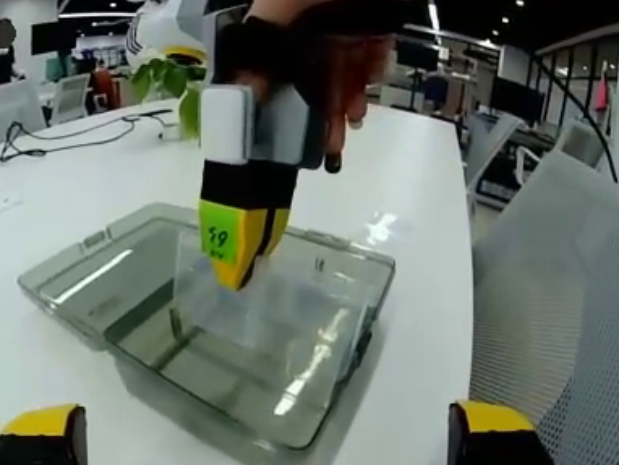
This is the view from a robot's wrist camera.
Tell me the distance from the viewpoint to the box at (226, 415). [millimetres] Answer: It's about 117 millimetres away.
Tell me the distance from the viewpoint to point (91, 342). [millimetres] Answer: It's about 150 millimetres away.
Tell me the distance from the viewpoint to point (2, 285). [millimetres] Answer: It's about 210 millimetres away.
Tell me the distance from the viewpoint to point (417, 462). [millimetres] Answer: It's about 148 millimetres away.
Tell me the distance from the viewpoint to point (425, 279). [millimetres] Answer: It's about 308 millimetres away.
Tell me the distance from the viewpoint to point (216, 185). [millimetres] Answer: It's about 140 millimetres away.
